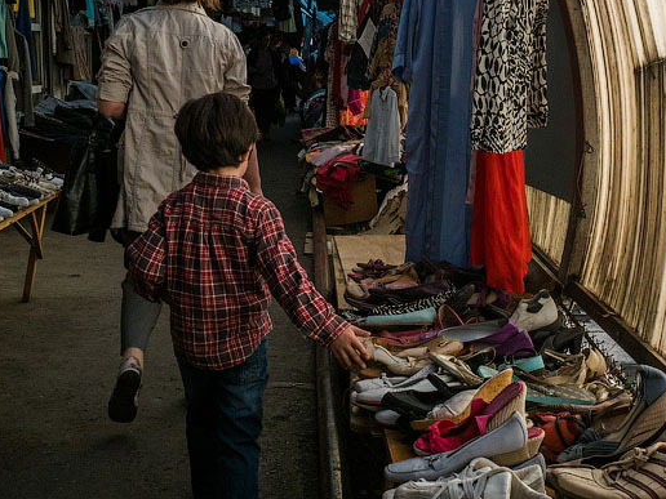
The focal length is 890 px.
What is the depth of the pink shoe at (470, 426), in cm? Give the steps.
Opposite edges: (417, 452), (525, 388)
Real span across the view ≈ 39.1 cm
Span in pixels = √((525 - 417)² + (452 - 388)²) = 126 px
Depth = focal length · real span / span in pixels = 890 · 39.1 / 126 = 276.2 cm
